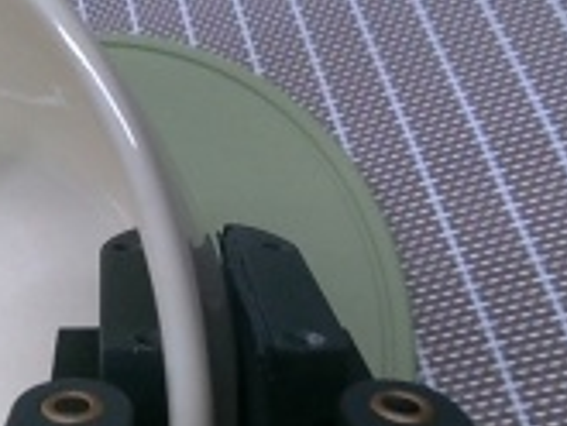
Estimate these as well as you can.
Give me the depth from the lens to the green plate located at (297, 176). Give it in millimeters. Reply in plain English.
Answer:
The z-distance from the camera to the green plate located at (297, 176) is 159 millimetres.
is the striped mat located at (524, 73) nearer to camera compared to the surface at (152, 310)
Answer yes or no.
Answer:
No.
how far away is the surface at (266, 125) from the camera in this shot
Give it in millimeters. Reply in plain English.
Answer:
The surface at (266, 125) is at a depth of 165 millimetres.
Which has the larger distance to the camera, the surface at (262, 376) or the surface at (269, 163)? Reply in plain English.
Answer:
Between the surface at (262, 376) and the surface at (269, 163), the more distant from the lens is the surface at (269, 163).
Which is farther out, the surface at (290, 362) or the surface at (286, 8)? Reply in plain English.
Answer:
Between the surface at (290, 362) and the surface at (286, 8), the more distant from the lens is the surface at (286, 8).
